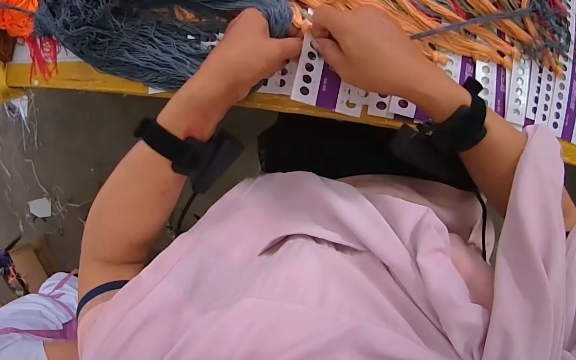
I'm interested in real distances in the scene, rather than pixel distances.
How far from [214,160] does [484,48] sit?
1.104 feet

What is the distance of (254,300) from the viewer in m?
0.21

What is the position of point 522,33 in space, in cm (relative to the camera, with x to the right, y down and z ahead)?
(28.4, -17.1, 27.5)

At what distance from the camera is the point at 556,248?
0.14 m

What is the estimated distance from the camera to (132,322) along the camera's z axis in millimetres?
210

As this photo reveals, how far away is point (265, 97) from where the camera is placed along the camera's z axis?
1.179 feet

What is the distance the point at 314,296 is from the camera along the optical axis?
202mm

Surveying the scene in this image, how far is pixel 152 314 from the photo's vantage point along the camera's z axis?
22.3 cm

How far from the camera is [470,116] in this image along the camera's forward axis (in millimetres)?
234

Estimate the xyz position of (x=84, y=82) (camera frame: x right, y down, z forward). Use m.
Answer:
(-0.323, -0.146, 0.407)

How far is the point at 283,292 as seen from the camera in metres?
0.21

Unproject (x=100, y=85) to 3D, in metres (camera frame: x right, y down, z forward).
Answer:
(-0.282, -0.135, 0.400)

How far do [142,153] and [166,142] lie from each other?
0.082ft

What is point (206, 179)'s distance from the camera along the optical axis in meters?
0.34

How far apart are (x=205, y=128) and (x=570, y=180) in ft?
1.66
